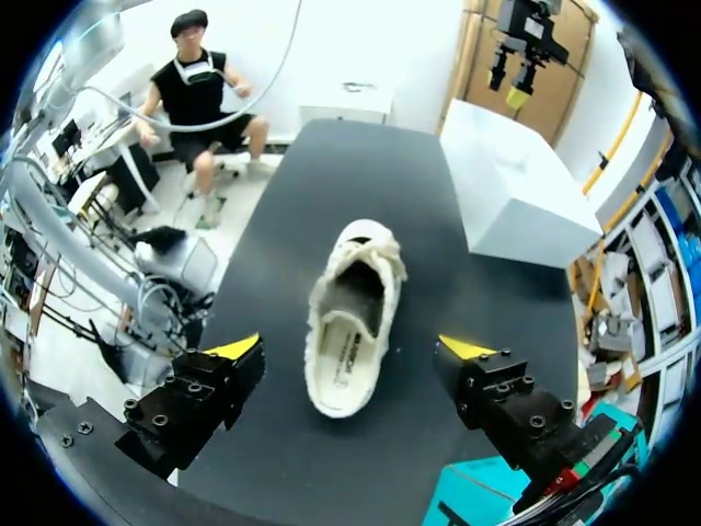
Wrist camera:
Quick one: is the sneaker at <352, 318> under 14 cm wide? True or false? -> True
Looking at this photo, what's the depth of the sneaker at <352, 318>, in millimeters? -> About 223 mm
